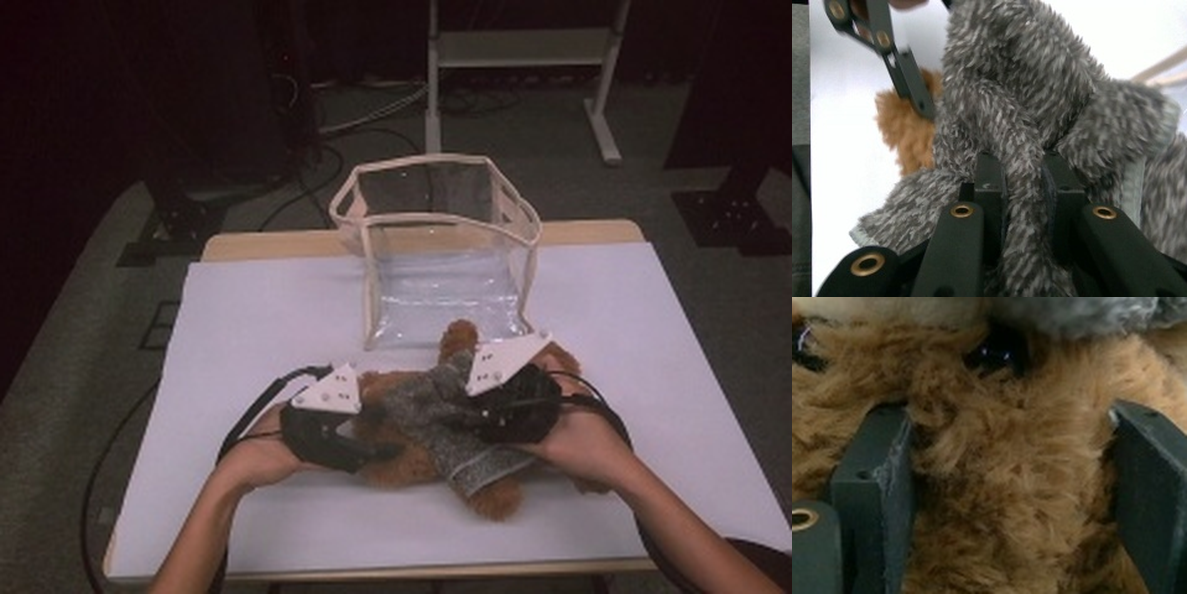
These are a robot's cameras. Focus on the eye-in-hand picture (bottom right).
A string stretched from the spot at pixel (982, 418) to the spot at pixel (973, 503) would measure 1.6 cm.
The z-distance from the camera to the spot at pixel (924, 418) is 9.2 cm.
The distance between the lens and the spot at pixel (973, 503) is 9.1 cm.
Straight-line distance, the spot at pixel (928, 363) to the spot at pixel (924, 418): 1.1 cm.
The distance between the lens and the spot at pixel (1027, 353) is 9.5 cm.
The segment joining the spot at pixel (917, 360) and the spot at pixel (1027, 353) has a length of 2.2 cm.
